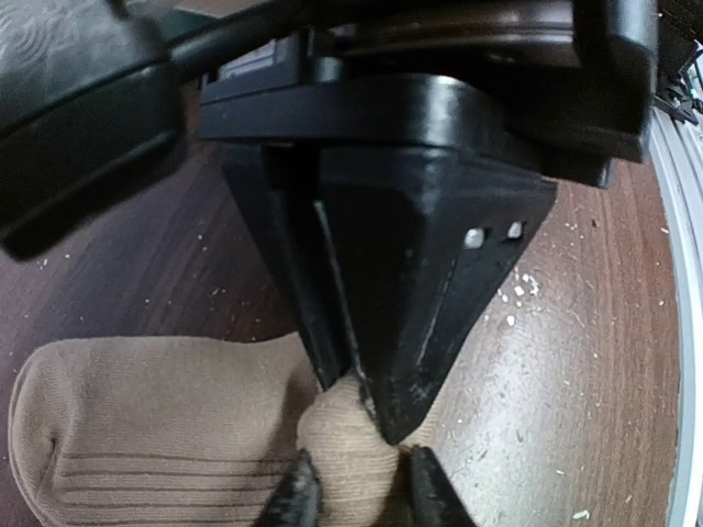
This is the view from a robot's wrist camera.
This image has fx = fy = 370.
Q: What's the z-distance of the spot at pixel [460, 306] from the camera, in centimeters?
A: The camera is 8.4 centimeters from the spot at pixel [460, 306].
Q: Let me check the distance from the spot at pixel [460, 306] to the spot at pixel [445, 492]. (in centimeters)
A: Approximately 4.3 centimeters.
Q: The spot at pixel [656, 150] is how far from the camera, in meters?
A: The depth is 0.218 meters.
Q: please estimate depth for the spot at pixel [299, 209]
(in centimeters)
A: Its depth is about 7.4 centimeters.
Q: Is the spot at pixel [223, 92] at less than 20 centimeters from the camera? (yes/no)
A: yes
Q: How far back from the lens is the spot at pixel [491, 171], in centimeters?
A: I'd estimate 5.2 centimeters.
